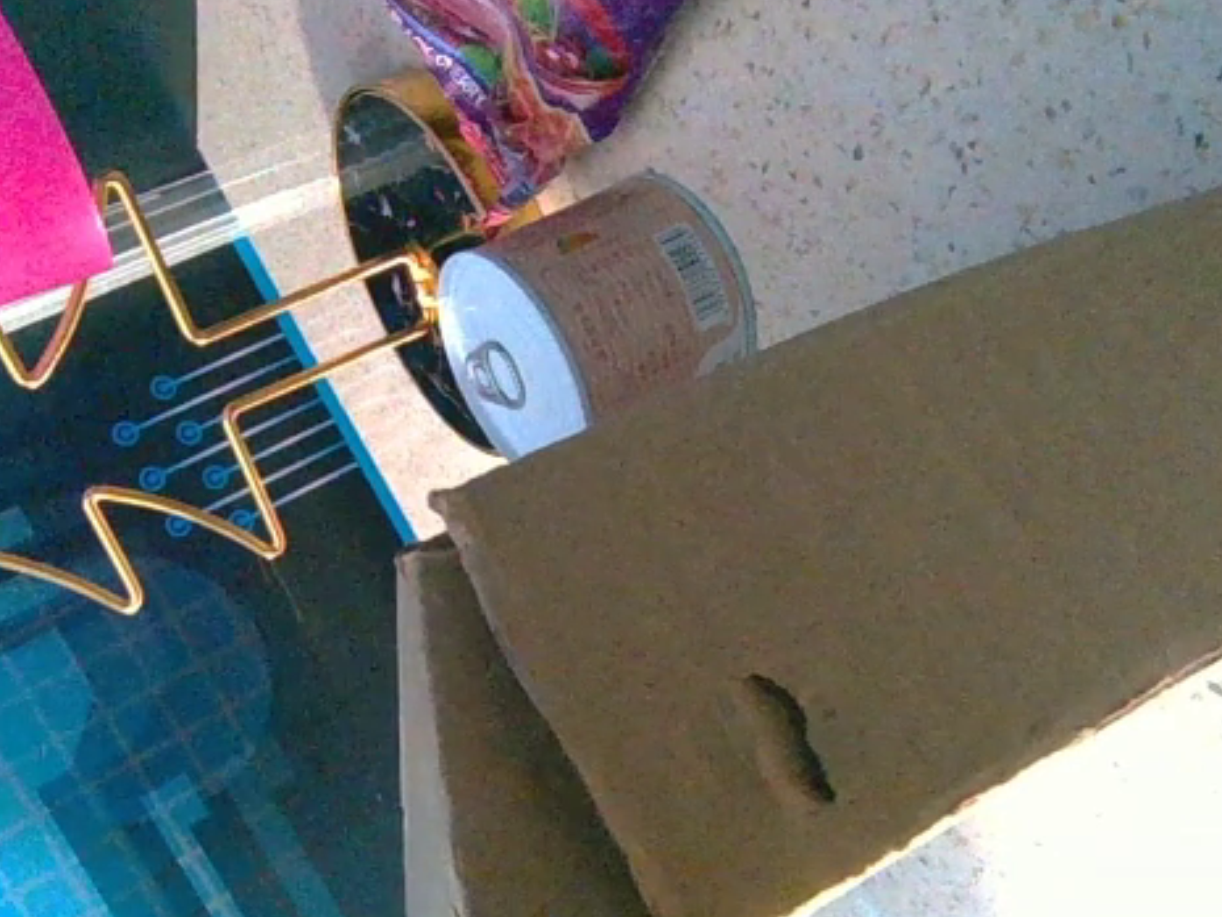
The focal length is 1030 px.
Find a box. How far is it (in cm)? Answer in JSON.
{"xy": [879, 563], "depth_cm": 10.3}
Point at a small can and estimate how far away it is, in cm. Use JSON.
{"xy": [616, 300], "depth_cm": 27.1}
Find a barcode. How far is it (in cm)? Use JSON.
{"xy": [697, 274], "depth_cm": 28.0}
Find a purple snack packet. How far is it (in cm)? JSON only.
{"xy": [540, 59], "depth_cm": 26.6}
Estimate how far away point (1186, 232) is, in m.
0.128
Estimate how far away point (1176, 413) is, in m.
0.115
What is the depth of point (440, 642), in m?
0.101
